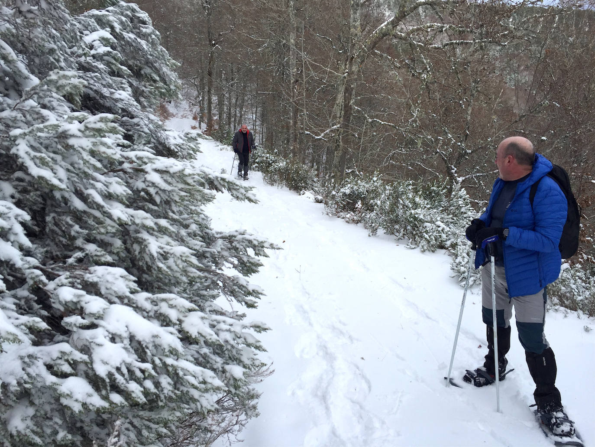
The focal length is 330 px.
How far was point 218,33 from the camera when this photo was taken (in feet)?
78.0

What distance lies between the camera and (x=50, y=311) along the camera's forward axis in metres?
1.61

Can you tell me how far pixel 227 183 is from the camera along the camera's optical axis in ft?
7.08

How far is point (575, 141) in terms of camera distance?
998 centimetres

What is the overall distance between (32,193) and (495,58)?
11002 millimetres

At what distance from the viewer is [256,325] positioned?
214cm

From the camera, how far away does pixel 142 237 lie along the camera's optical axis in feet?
5.85

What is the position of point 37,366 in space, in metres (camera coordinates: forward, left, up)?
(1.31, 1.04, -0.57)

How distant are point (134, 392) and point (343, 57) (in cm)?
1285

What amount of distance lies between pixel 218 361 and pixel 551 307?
4404mm

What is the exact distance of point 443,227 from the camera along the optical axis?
6266 mm

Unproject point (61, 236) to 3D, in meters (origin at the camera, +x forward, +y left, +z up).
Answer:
(1.74, 1.24, -0.07)

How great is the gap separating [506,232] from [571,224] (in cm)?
50

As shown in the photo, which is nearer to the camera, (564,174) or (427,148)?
(564,174)

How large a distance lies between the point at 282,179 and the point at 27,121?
35.8 feet

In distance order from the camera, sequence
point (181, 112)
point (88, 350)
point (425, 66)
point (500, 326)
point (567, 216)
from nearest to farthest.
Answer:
point (88, 350) < point (567, 216) < point (500, 326) < point (425, 66) < point (181, 112)

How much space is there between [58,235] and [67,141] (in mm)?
505

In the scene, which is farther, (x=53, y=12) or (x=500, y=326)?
(x=500, y=326)

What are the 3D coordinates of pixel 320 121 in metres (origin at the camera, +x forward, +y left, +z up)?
(15.36, -1.06, 4.76)

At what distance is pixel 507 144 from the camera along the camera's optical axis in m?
2.64

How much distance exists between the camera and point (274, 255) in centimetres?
611

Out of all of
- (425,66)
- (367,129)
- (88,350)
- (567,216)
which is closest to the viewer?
(88,350)

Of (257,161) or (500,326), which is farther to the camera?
(257,161)
